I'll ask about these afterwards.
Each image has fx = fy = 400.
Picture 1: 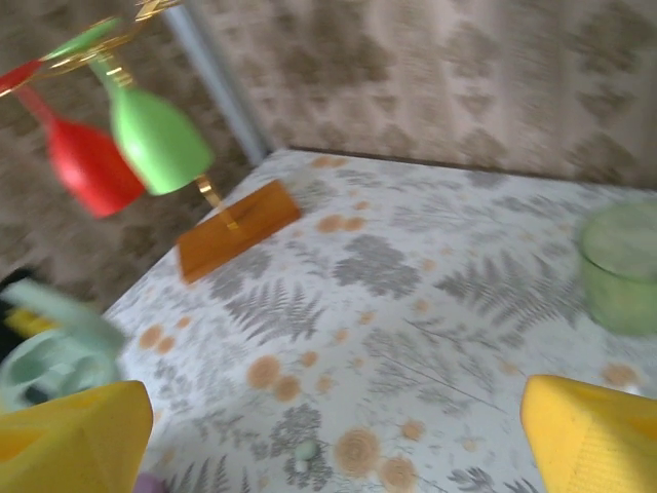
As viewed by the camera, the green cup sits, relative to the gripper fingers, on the right.
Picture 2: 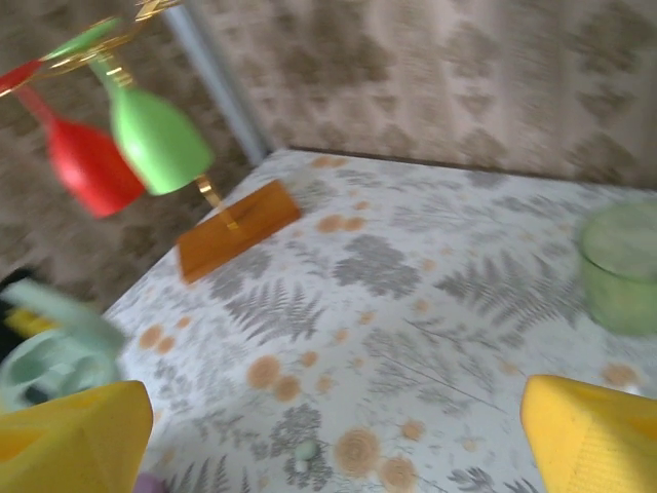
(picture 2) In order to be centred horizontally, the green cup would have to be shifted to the left.
